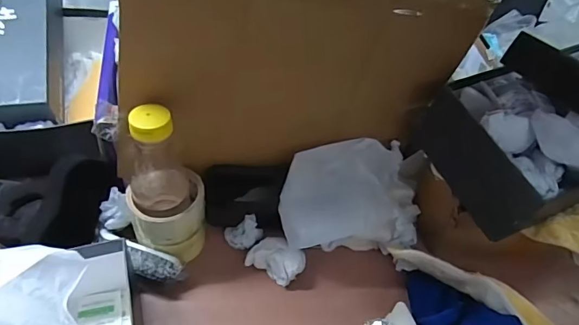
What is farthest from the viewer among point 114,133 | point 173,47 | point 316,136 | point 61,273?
point 316,136

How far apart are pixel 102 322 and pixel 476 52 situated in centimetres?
71.6

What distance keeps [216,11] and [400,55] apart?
206mm

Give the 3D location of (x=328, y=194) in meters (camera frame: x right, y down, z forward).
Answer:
(0.047, 0.038, 0.516)

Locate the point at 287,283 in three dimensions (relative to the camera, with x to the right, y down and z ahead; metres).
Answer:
(-0.002, 0.143, 0.512)

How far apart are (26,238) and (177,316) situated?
188 millimetres

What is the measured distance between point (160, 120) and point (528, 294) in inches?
19.06

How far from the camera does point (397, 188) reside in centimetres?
56.5

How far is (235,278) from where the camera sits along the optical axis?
516 millimetres

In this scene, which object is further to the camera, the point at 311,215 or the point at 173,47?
the point at 311,215

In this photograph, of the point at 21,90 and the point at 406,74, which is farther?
the point at 21,90

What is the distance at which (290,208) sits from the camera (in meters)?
0.518

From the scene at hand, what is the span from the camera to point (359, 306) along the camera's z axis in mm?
497

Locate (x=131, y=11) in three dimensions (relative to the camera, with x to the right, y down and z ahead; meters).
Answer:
(-0.135, -0.129, 0.371)

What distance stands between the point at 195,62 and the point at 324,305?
30.5 cm

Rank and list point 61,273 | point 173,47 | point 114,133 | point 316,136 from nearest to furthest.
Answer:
point 61,273 < point 173,47 < point 114,133 < point 316,136

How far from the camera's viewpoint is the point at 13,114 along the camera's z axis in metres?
0.599

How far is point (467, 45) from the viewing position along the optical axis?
1.570 ft

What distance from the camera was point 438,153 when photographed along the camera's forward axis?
50.3 cm

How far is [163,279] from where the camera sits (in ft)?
1.575

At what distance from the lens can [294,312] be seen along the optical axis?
0.496 meters

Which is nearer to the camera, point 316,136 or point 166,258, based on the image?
point 166,258

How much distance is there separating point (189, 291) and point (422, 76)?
0.364 metres
